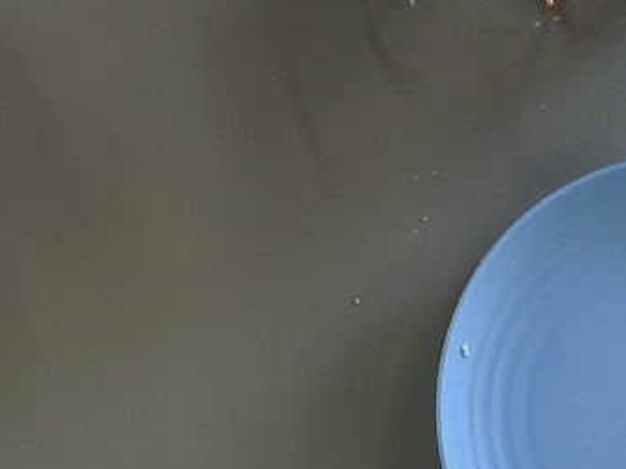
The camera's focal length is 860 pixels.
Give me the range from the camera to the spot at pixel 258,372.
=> approx. 0.375 metres
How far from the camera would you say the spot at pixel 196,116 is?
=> approx. 0.397 metres
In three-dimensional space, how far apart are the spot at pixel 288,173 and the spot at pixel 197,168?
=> approx. 0.041 metres
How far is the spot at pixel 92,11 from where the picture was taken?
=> approx. 0.404 metres
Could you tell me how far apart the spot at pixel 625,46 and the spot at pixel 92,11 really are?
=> approx. 0.250 metres
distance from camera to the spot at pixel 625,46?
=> approx. 0.426 metres
